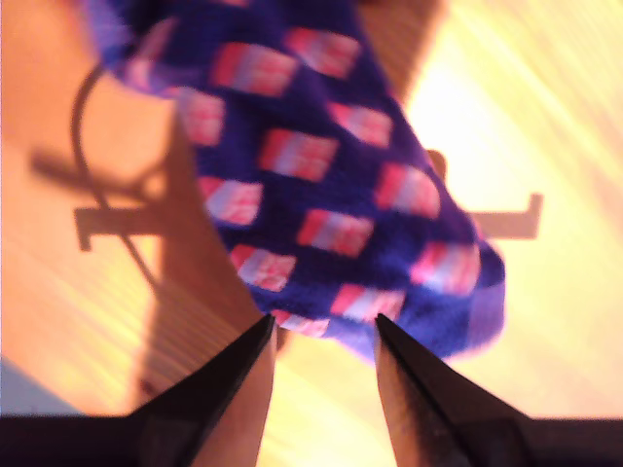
**how far away is the spot at pixel 330,171 from the camera in this shot
A) 5.6 in
B) 2.6 in**
A

**what is distance of the sock at 321,184 to the camera
A) 3.1 in
B) 1.7 in
C) 5.6 in**
C

**What depth would a depth sensor at the camera report for the spot at pixel 239,104?
A) 10.1 in
B) 5.5 in**
B

**Tell me how far it is between the sock at 321,184 and the spot at pixel 28,153.
A) 3.4 in
B) 7.1 in
C) 4.9 in
D) 10.2 in**
C

**I'm checking: the spot at pixel 72,302 further than 5.5 in from the camera?
A) Yes
B) No**
A

